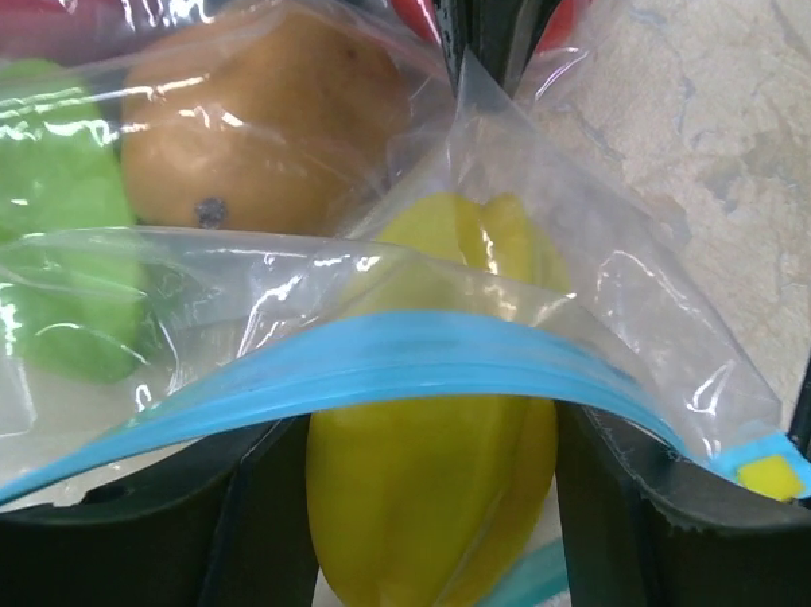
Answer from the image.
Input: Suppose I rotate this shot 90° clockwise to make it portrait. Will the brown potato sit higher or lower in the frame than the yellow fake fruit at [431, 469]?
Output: higher
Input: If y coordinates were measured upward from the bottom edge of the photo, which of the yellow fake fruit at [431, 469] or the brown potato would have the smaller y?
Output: the yellow fake fruit
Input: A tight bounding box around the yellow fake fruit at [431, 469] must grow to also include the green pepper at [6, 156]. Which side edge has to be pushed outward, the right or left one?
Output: left
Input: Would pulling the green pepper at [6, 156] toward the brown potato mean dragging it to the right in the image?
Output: yes
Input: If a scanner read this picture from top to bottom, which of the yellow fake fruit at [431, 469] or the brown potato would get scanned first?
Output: the brown potato
